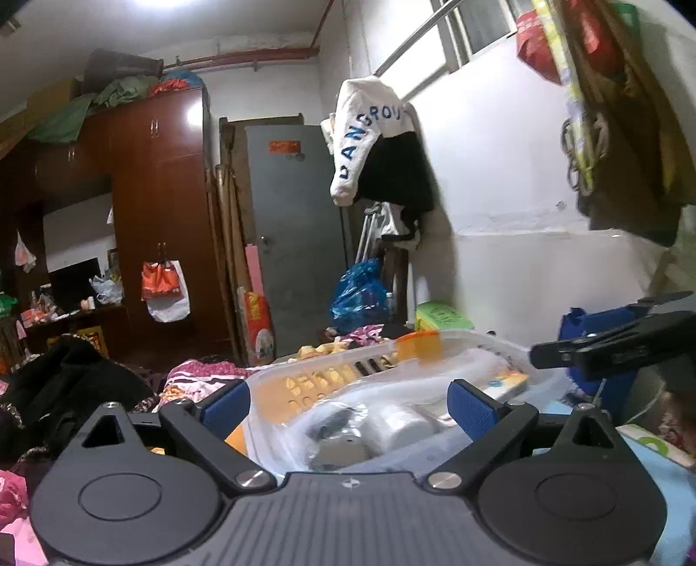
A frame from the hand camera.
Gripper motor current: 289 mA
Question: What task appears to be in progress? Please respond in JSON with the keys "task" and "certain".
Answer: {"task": "handling or sorting items in a plastic basket", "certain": false}

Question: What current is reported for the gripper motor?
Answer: The reported gripper motor current is 289 mA.

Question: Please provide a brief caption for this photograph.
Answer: Gripper before a basket in a cluttered room

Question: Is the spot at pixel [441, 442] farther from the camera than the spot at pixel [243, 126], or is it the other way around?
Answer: The spot at pixel [243, 126].

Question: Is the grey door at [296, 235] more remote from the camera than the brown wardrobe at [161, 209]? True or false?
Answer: True.

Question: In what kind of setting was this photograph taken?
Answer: It was taken in a cluttered indoor living space with white walls.

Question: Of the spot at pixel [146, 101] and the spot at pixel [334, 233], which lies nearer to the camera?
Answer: The spot at pixel [146, 101].

